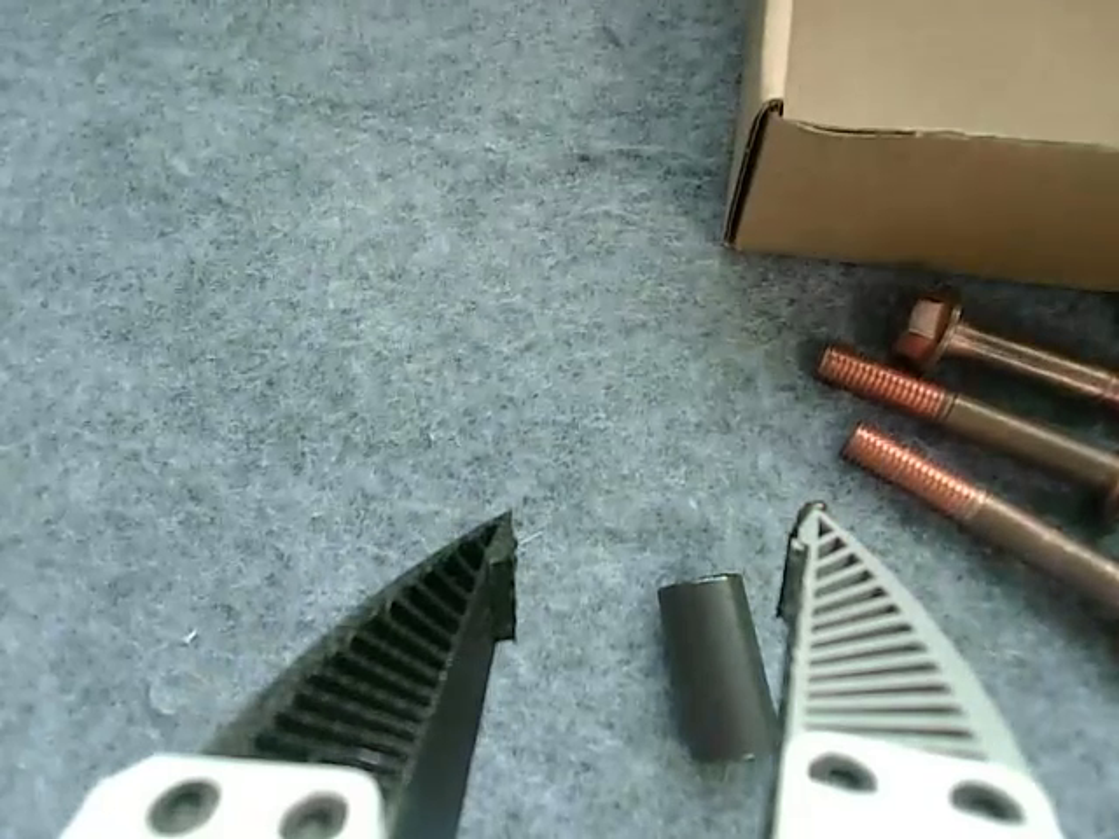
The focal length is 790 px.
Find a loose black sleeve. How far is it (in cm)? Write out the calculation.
Location: (717, 665)
Endpoints: (670, 681), (760, 660)
Span in the image = √((760 - 670)² + (681 - 660)²) = 92 px
Physical span ≈ 1.8 cm
Distance from the camera = focal length · physical span / span in the image = 790 · 1.8 / 92 = 15.5 cm
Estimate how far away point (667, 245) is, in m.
0.20
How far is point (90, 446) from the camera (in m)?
0.19
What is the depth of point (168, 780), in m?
0.07
